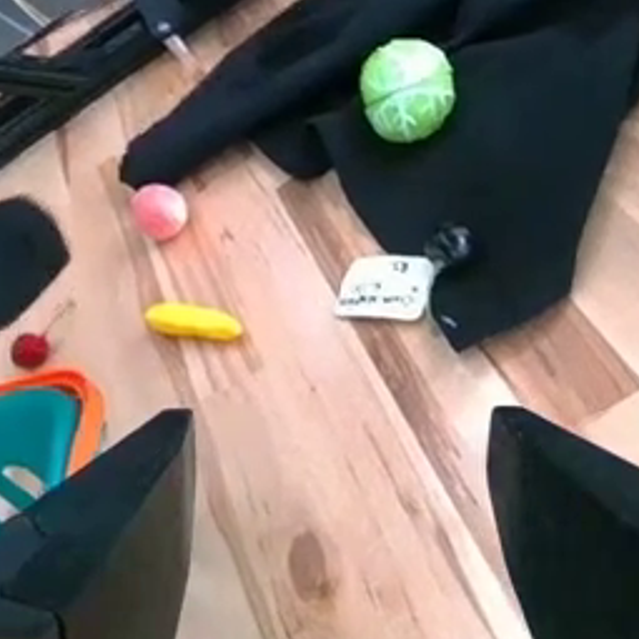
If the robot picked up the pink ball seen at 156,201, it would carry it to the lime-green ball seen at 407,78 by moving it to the right in the frame.
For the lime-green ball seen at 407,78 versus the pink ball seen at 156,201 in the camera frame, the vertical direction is up.
